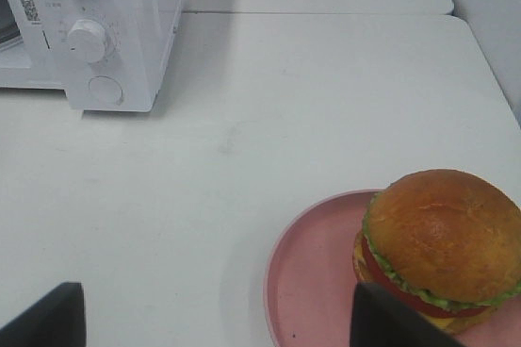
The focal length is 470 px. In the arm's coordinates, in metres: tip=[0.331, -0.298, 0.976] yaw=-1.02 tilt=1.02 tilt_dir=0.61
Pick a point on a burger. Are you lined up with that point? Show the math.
Burger: pixel (441, 249)
Where the gripper would land, going straight down: below the image
Gap right in the image ≈ 0.131 m
Gap up in the image ≈ 0.107 m
Image right, in the arm's axes = (cos(yaw), sin(yaw)) = (cos(-1.02), sin(-1.02)) = (0.523, -0.852)
Image up, in the arm's axes = (-sin(yaw), cos(yaw)) = (0.852, 0.523)
Move = gap right × image right + gap up × image up = 0.131 × (0.523, -0.852) + 0.107 × (0.852, 0.523) = (0.160, -0.056) m
New position = tip + move = (0.331, -0.298) + (0.160, -0.056) = (0.491, -0.354) m
Distance to move = √(0.160² + (-0.056)²) = 0.170 m
Lined up (within 0.02 m)? 0.170 ≥ 0.02, so no
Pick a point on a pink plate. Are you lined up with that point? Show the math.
Pink plate: pixel (314, 314)
Where the gripper would land, going straight down: below the image
Gap right in the image ≈ 0.056 m
Gap up in the image ≈ 0.101 m
Image right, in the arm's axes = (cos(yaw), sin(yaw)) = (cos(-1.02), sin(-1.02)) = (0.523, -0.852)
Image up, in the arm's axes = (-sin(yaw), cos(yaw)) = (0.852, 0.523)
Move = gap right × image right + gap up × image up = 0.056 × (0.523, -0.852) + 0.101 × (0.852, 0.523) = (0.115, 0.005) m
New position = tip + move = (0.331, -0.298) + (0.115, 0.005) = (0.446, -0.293) m
Distance to move = √(0.115² + 0.005²) = 0.115 m
Lined up (within 0.02 m)? 0.115 ≥ 0.02, so no
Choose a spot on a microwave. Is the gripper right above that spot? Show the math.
Microwave: pixel (121, 41)
Where the gripper would land, going straight down: below the image
Gap right in the image ≈ -0.105 m
Gap up in the image ≈ 0.349 m
Image right, in the arm's axes = (cos(yaw), sin(yaw)) = (cos(-1.02), sin(-1.02)) = (0.523, -0.852)
Image up, in the arm's axes = (-sin(yaw), cos(yaw)) = (0.852, 0.523)
Move = gap right × image right + gap up × image up = -0.105 × (0.523, -0.852) + 0.349 × (0.852, 0.523) = (0.242, 0.272) m
New position = tip + move = (0.331, -0.298) + (0.242, 0.272) = (0.573, -0.026) m
Distance to move = √(0.242² + 0.272²) = 0.364 m
Lined up (within 0.02 m)? 0.364 ≥ 0.02, so no
